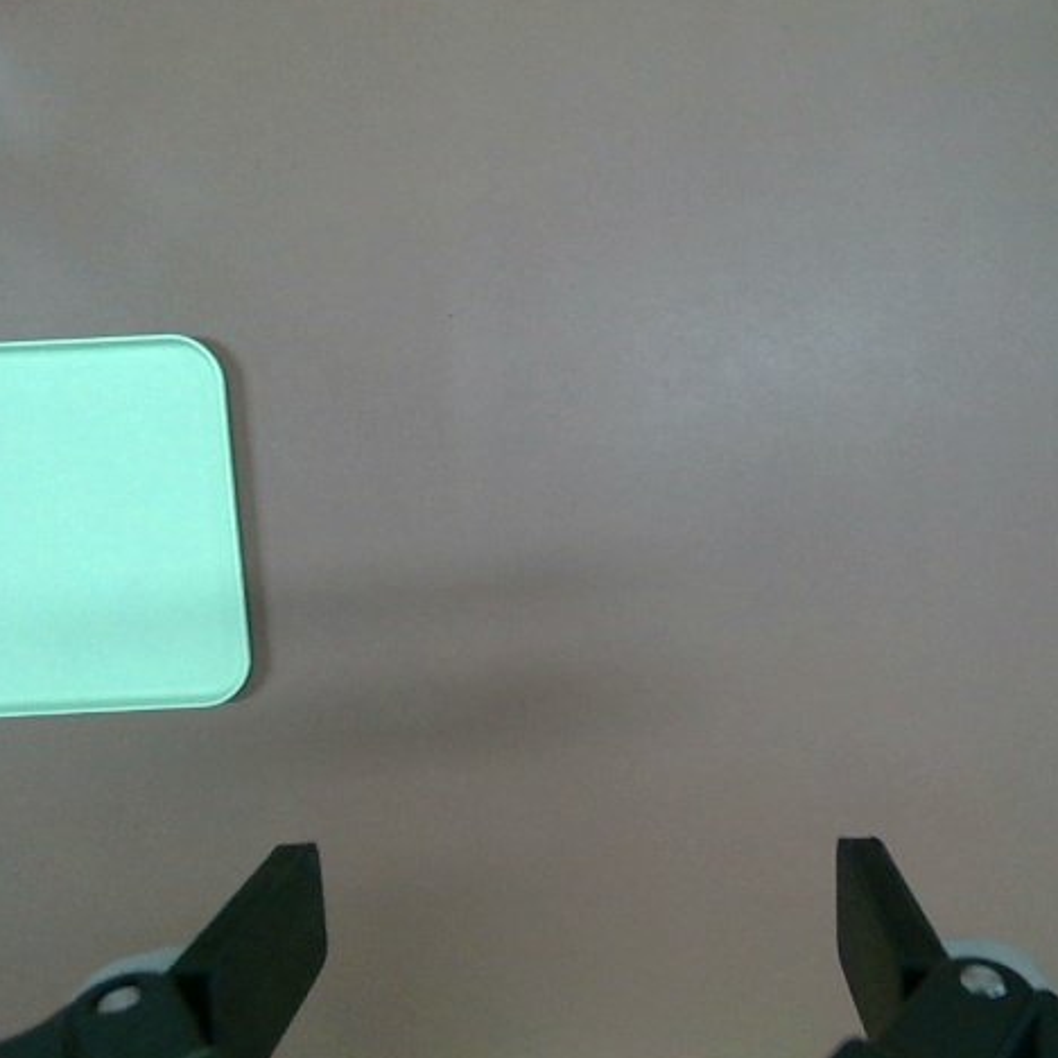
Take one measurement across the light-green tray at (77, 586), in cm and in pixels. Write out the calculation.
Real span ~ 26.5 cm
Opposite edges: (64, 342), (81, 710)
Span in the image = sqrt((81 - 64)**2 + (710 - 342)**2) = 368 px
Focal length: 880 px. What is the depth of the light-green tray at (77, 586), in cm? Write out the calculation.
Depth = focal length * real span / span in the image = 880 * 26.5 / 368 = 63.4 cm
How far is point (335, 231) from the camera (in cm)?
60.8
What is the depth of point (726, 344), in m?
0.619
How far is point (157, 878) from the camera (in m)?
0.653
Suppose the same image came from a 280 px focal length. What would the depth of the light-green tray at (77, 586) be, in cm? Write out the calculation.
Depth = focal length * real span / span in the image = 280 * 26.5 / 368 = 20.2 cm
